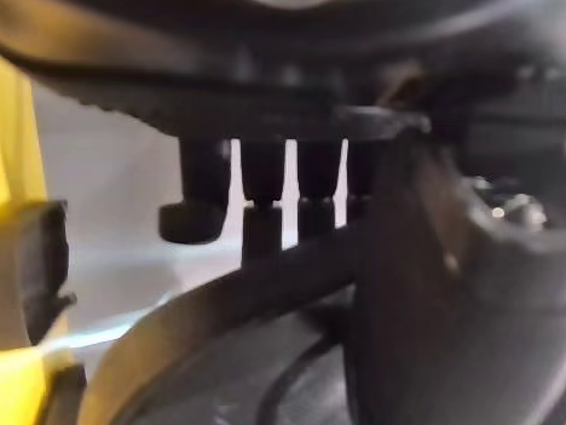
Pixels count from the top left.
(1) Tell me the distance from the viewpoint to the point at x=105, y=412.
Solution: 72 millimeters
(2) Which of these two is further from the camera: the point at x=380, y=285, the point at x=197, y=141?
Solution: The point at x=197, y=141
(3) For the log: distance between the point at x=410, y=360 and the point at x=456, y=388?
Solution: 7 millimeters
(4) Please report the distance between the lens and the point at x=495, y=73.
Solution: 46 millimeters
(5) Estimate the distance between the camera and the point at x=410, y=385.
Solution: 60 millimeters
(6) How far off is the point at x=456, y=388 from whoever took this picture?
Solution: 55 millimeters
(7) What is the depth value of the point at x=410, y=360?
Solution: 58 millimeters
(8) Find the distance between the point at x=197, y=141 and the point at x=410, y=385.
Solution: 93 millimeters
